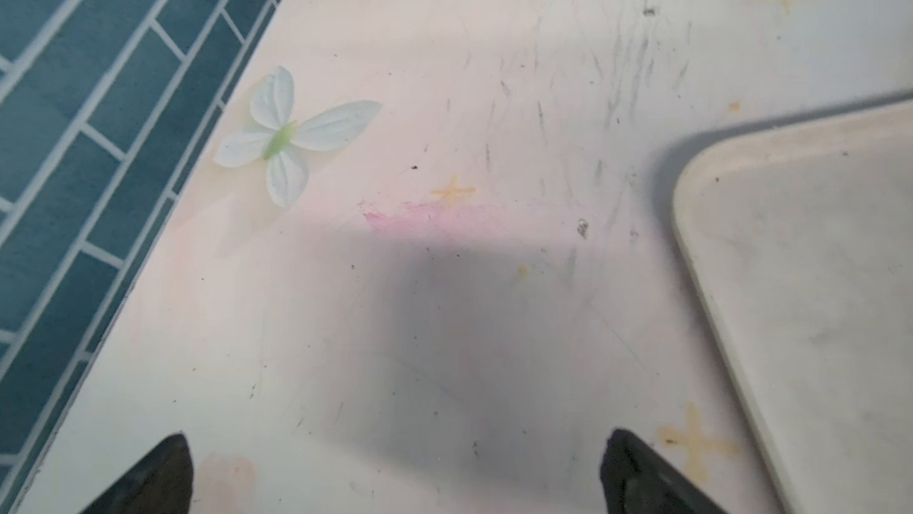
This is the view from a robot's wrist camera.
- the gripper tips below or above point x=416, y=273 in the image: Below
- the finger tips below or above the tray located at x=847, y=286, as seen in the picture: Below
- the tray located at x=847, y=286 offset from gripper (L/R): Right by 17 centimeters
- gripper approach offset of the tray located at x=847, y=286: 6 centimeters
